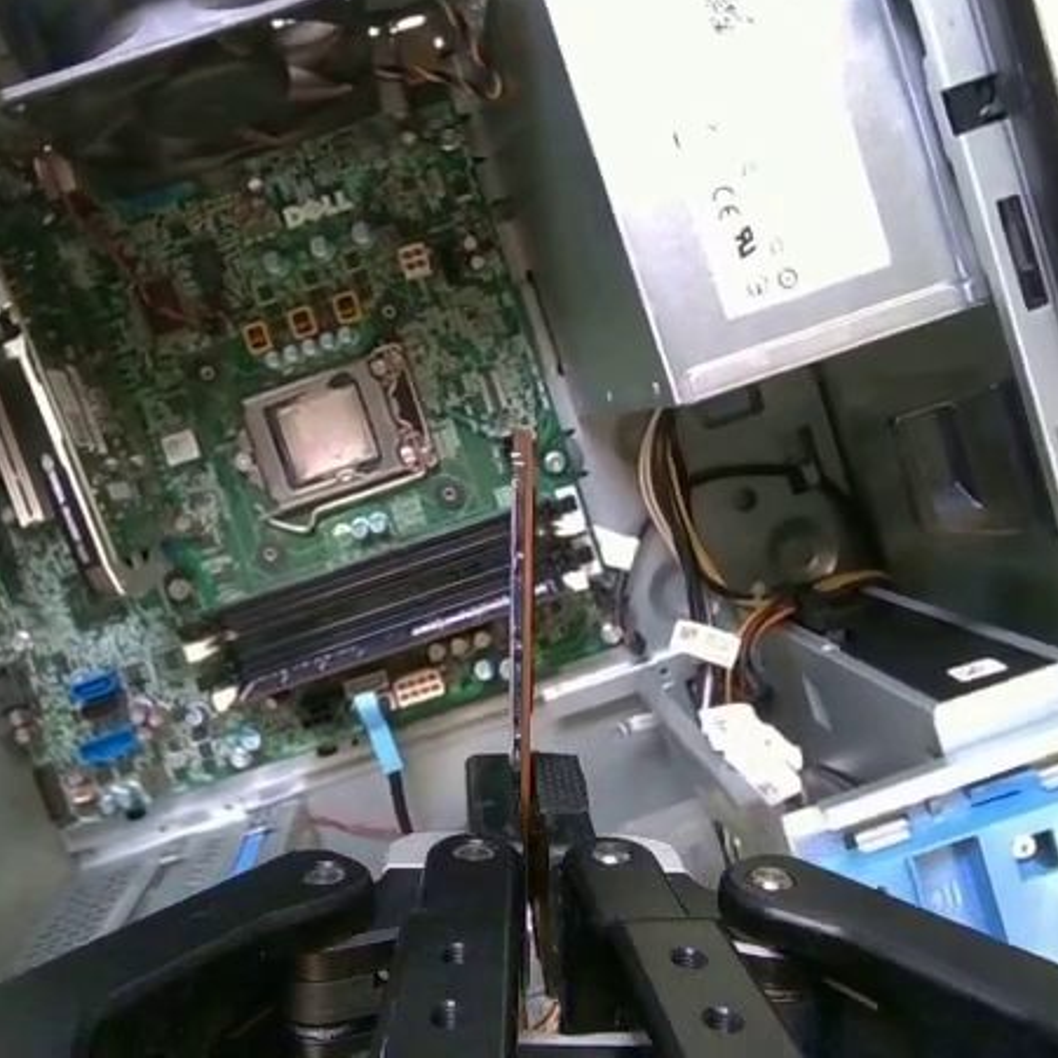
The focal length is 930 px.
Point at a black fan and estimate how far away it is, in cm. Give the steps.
Position in the image: (177, 55)
Edge pixels: (30, 76), (365, 28)
Size in the image = √((365 − 30)² + (76 − 28)²) = 338 px
Real size ≈ 8.4 cm
Depth = focal length × real size ÷ size in the image = 930 × 8.4 ÷ 338 = 23.1 cm
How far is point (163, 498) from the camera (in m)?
0.359
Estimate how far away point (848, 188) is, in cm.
22.3
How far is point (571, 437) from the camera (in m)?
0.377
